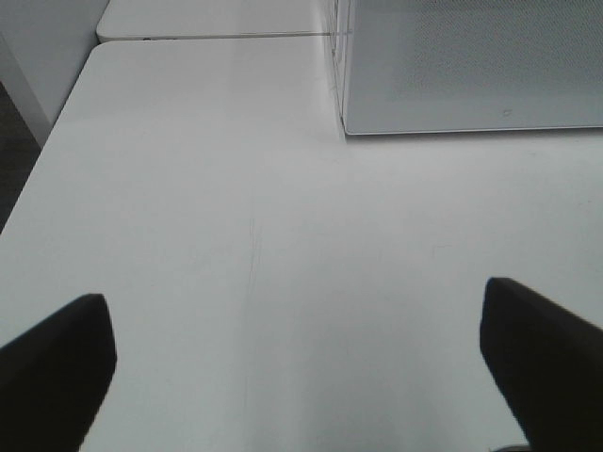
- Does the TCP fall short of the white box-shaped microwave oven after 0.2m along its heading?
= yes
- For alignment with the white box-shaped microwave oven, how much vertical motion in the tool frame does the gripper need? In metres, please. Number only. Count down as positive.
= -0.038
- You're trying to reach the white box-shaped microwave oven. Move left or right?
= right
